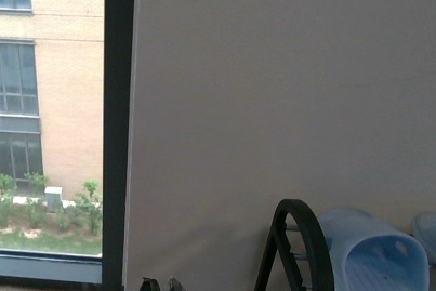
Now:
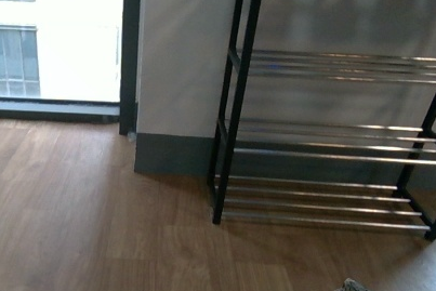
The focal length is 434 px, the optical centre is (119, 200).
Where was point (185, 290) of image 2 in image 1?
out of view
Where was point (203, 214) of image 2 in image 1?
hidden
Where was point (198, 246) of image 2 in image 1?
hidden
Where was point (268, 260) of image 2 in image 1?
hidden
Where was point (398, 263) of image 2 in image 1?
hidden
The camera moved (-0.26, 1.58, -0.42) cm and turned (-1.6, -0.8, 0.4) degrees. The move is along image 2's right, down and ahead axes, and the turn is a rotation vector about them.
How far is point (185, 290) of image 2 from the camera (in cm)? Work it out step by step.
Match in image 1: out of view, so can't triangulate
Depth by eye: about 80.4 cm
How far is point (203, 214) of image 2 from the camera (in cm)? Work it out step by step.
Match in image 1: hidden, so can't triangulate
Depth by eye: about 101.4 cm
